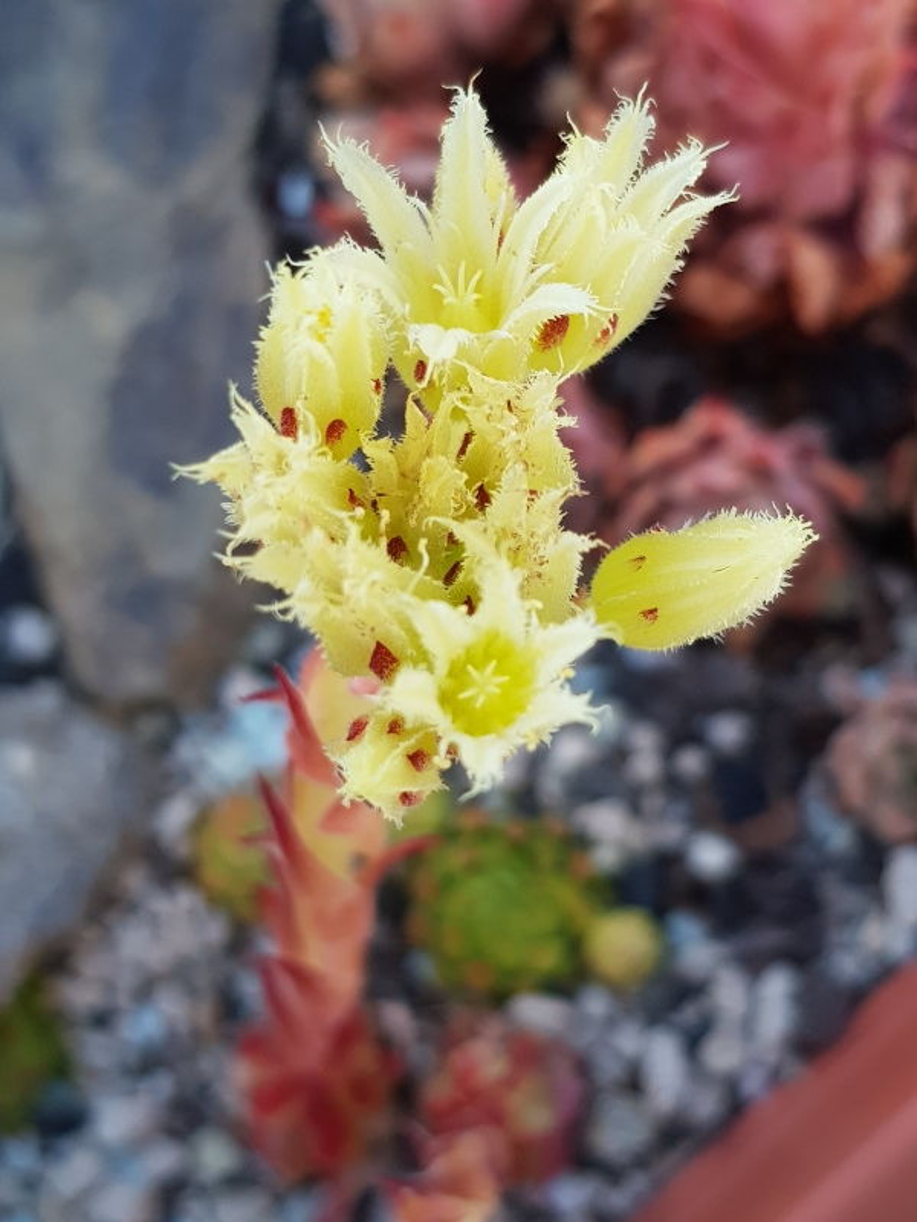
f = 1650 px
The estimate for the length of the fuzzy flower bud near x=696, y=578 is 1.7 cm.
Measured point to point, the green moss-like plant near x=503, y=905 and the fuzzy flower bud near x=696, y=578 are 7.8 cm apart.
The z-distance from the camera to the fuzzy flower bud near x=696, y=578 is 11.8 cm.
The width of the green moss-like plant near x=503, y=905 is 2.3 cm.
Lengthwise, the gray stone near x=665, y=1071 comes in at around 1.0 cm.
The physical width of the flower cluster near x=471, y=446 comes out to 4.9 cm.
